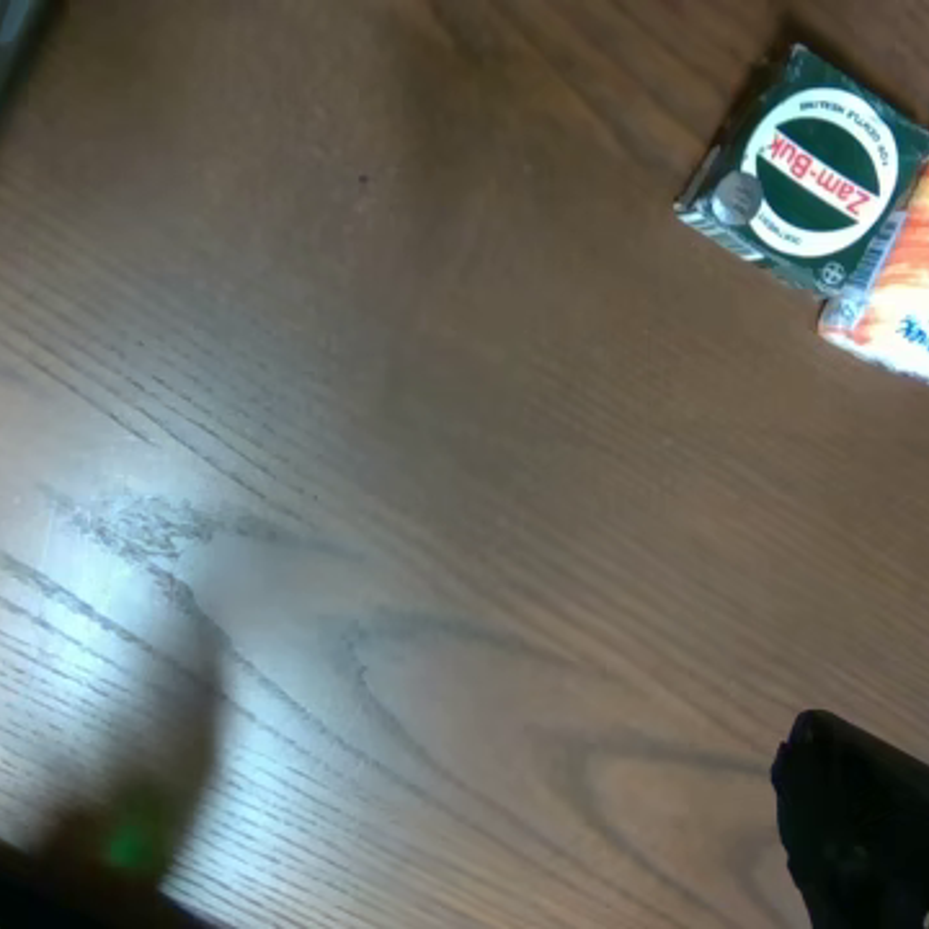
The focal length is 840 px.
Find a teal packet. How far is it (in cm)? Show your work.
Pixel: (798, 192)
Edge pixels: (729, 124), (893, 231)
Span in the image = √((893 − 729)² + (231 − 124)²) = 196 px
Physical span ≈ 7.0 cm
Distance from the camera = focal length × physical span / span in the image = 840 × 7.0 / 196 = 30.0 cm
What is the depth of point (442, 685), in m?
0.353
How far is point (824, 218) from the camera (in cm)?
29.1
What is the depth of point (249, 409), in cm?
32.4
